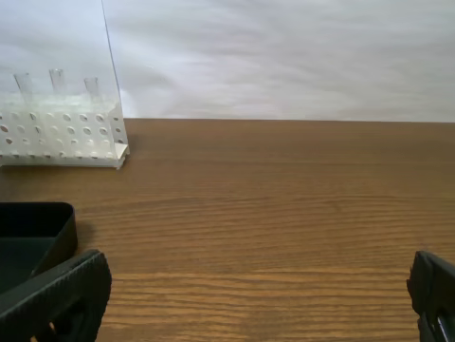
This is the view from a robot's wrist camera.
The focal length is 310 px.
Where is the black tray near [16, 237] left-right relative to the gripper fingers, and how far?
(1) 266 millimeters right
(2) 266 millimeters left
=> 2
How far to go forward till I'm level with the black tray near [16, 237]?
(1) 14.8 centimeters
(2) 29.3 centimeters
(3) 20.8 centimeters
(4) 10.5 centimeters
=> 1
